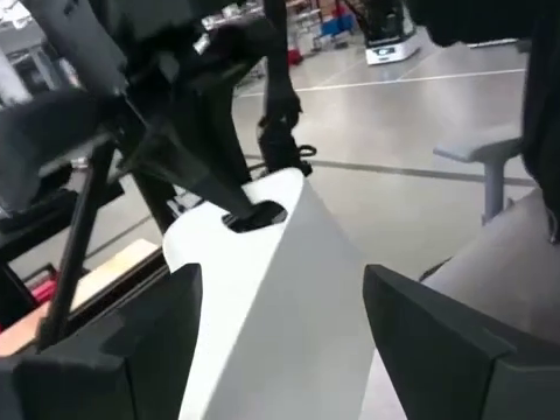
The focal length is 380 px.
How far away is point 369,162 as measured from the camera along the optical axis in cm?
249.4

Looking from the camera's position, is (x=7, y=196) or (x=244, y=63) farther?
(x=244, y=63)

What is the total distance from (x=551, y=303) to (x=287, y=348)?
56.7 cm

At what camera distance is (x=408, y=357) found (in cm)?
8.5

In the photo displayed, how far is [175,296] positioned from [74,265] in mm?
415

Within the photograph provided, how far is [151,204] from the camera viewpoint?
0.493 m

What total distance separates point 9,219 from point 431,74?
3.787 metres

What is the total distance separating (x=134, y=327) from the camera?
0.066 meters

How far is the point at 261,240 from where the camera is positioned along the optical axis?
0.222 metres

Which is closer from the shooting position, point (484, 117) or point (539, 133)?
point (539, 133)

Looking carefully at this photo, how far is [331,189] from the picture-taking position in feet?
7.631

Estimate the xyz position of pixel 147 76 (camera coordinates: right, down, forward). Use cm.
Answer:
(-6.5, -6.5, 18.0)

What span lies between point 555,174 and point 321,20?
5396mm

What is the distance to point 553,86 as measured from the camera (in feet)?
2.143

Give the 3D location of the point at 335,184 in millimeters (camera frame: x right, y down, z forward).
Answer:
(335, -154, 2375)

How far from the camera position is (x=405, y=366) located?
0.282ft

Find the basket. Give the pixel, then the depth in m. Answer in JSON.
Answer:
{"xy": [270, 280], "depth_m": 0.150}

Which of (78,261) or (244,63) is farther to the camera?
(78,261)
